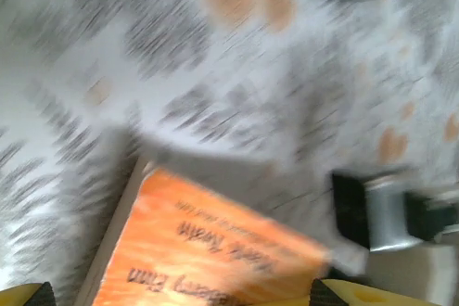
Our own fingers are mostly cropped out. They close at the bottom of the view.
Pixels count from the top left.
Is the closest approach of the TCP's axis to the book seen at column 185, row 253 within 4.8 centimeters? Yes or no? yes
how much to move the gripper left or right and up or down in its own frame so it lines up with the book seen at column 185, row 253 0.2 centimeters to the right and 3.0 centimeters down
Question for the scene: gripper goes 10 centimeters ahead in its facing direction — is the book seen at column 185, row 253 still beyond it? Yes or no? no
